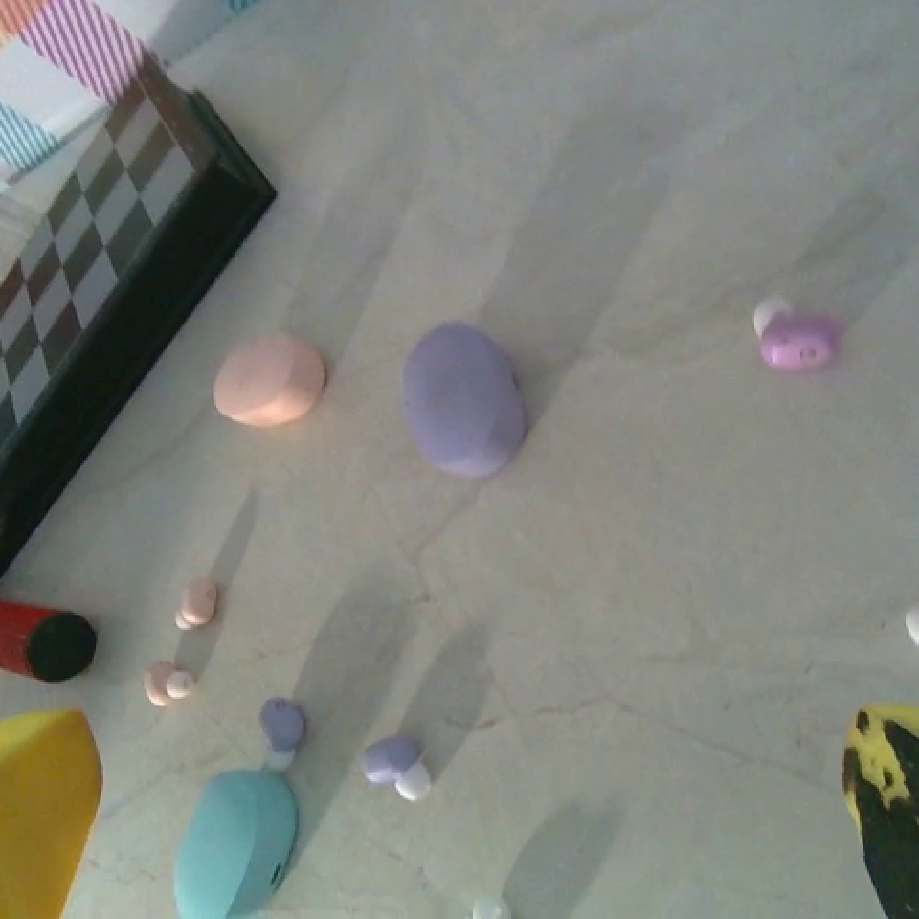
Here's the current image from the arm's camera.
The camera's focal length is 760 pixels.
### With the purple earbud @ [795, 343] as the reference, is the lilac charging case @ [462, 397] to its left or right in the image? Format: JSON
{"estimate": "left"}

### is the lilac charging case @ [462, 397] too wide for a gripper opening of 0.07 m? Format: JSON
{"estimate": false}

